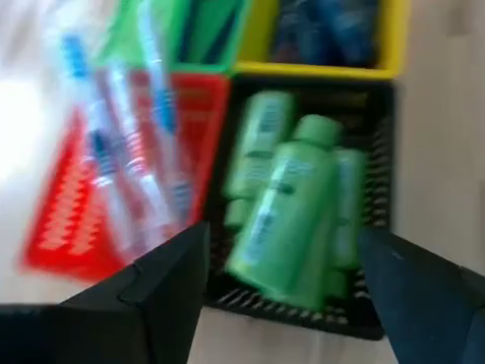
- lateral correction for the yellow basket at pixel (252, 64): left
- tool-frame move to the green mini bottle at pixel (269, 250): 1 millimeter to the left / 42 millimeters down / 66 millimeters forward
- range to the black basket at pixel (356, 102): 234 millimeters
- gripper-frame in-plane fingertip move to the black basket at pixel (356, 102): 63 millimeters to the right / 32 millimeters up
